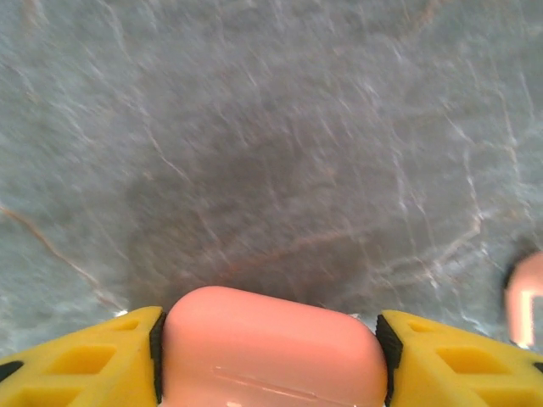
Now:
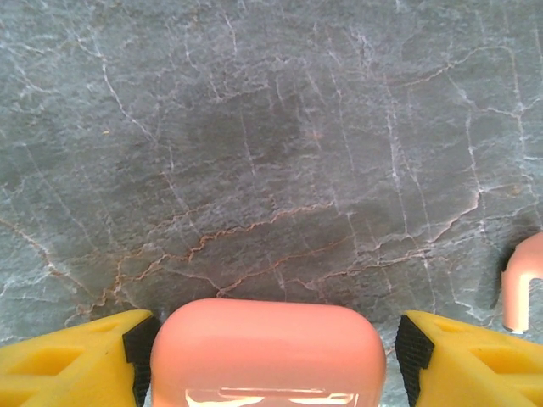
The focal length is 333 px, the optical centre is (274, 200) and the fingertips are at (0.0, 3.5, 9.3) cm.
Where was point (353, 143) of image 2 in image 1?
[364, 178]
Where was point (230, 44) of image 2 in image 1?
[254, 97]
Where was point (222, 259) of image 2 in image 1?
[249, 284]
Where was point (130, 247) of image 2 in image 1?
[166, 274]
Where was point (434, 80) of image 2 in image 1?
[434, 120]
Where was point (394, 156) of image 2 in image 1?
[401, 188]
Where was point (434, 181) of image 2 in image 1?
[438, 209]
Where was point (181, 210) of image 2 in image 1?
[212, 241]
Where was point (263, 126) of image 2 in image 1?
[284, 166]
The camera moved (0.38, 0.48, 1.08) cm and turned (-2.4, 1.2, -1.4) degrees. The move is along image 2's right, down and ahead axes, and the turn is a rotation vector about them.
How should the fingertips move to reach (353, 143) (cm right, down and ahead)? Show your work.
Same point in image 1: (364, 178)
Lens distortion: small
With the camera's turn undone = (364, 178) rotated by (2.4, -1.2, 1.4) degrees = (358, 166)
Disparity in y = 166 - 143 = 23 px
Pixels from centre = 166 - 200 = -34 px
Depth = (focal length × move down - pixels from centre × move ahead) / disparity = (333 × 0.48 - (-34) × 1.08) / 23 = (159.84 - (-36.72)) / 23 = 196.56 / 23 = 8.5 cm
Right of the camera = (x - centre x) × depth / focal length = (353 - 274) × 8.5 / 333 = 2.0 cm
Down from the camera = (y - centre y) × depth / focal length = (143 - 200) × 8.5 / 333 = -1.5 cm
From the fingertips = (right, down, depth) - fingertips = (2.0, -1.5, 8.5) - (0.0, 3.5, 9.3) = (2.0, -5.0, -0.8) cm
Would closing now pinch that exact spot? no
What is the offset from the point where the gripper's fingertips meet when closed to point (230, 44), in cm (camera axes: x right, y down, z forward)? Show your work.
Same point in image 1: (254, 97)
Lens distortion: small
With the camera's turn undone = (254, 97) rotated by (2.4, -1.2, 1.4) degrees = (249, 81)
Disparity in y = 81 - 44 = 37 px
Pixels from centre = 81 - 200 = -119 px
Depth = (focal length × move down - pixels from centre × move ahead) / disparity = (333 × 0.48 - (-119) × 1.08) / 37 = (159.84 - (-128.52)) / 37 = 288.36 / 37 = 7.8 cm
Right of the camera = (x - centre x) × depth / focal length = (230 - 274) × 7.8 / 333 = -1.0 cm
Down from the camera = (y - centre y) × depth / focal length = (44 - 200) × 7.8 / 333 = -3.7 cm
From the fingertips = (right, down, depth) - fingertips = (-1.0, -3.7, 7.8) - (0.0, 3.5, 9.3) = (-1.0, -7.2, -1.5) cm
Would closing now pinch that exact spot? no
